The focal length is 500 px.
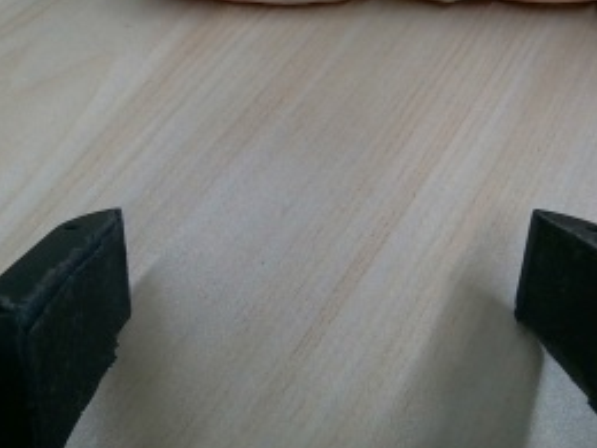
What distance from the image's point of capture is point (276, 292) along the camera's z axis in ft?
0.35

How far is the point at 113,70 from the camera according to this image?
131 millimetres

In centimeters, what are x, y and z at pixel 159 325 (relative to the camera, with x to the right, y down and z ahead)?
(-2.9, 2.1, 10.2)

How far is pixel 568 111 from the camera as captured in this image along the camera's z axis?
0.13m

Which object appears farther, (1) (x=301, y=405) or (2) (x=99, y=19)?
(2) (x=99, y=19)

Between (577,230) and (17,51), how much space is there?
0.14 metres

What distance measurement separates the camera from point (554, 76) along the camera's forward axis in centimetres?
13.4

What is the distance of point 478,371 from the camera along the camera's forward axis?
10.0 cm

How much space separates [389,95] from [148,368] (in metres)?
0.09

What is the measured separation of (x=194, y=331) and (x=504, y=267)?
0.07m

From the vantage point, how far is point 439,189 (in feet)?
0.39

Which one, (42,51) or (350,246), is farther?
(42,51)

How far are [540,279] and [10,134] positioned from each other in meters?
0.12

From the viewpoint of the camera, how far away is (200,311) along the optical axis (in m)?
0.10

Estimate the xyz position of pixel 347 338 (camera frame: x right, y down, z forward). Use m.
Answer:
(0.010, 0.023, 0.102)

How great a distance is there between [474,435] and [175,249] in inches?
2.75

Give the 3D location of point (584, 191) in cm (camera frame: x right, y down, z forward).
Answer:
(6.7, -0.8, 11.9)

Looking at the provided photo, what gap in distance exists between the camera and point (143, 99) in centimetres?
12.7

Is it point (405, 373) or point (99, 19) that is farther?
point (99, 19)

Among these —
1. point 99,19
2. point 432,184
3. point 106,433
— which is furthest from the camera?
point 99,19

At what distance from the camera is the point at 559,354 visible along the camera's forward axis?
83 millimetres

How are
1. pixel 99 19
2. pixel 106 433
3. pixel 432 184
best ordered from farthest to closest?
1. pixel 99 19
2. pixel 432 184
3. pixel 106 433

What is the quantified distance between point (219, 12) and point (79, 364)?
4.26 inches
